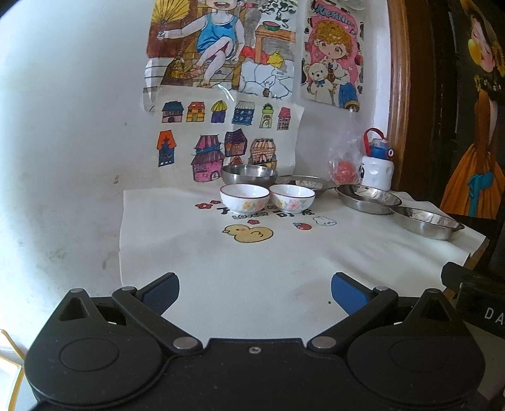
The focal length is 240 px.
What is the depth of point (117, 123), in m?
0.411
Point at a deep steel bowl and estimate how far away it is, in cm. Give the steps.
Location: (248, 177)
Edge pixels: (221, 173), (276, 178)
Span in the image = √((276 - 221)² + (178 - 173)²) = 55 px
Actual span ≈ 11.6 cm
Depth = focal length × actual span / span in the image = 240 × 11.6 / 55 = 50.6 cm
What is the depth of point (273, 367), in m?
0.051
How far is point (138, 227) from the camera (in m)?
0.324
